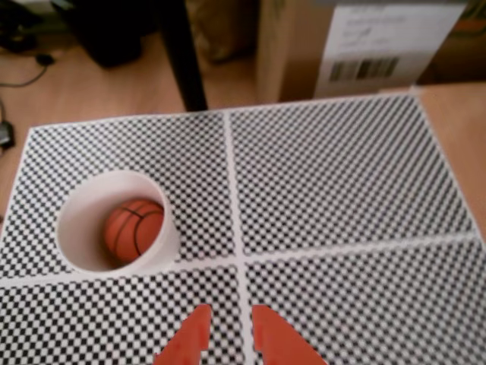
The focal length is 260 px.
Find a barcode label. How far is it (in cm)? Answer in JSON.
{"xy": [364, 46], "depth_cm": 47.5}
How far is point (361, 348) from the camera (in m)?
0.267
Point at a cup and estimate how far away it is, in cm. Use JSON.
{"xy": [91, 220], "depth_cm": 25.0}
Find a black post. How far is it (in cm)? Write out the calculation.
Location: (182, 53)
Endpoints: (167, 57), (195, 51)
Size in pixels = sqrt((195 - 167)^2 + (57 - 51)^2) = 29 px
Real size ≈ 3.3 cm
Distance from the camera = focal length * real size / size in pixels = 260 * 3.3 / 29 = 29.6 cm
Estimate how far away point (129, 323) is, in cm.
28.1
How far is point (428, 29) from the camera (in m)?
0.450
